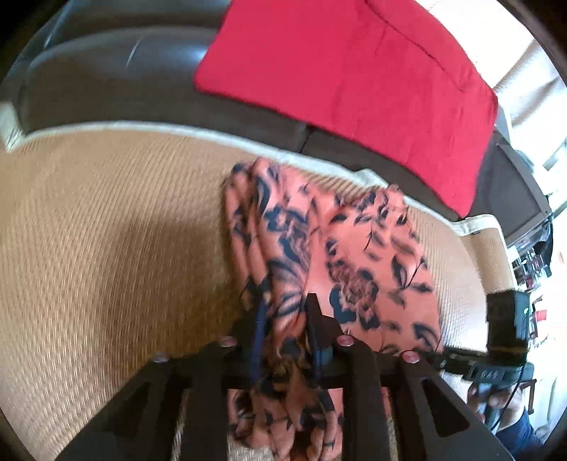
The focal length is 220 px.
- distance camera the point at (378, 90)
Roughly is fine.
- 14 in.
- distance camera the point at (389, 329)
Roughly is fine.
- 6 in.
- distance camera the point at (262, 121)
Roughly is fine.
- 15 in.
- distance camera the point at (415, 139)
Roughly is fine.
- 16 in.
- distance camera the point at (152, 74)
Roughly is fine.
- 10 in.
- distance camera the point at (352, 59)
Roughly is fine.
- 13 in.
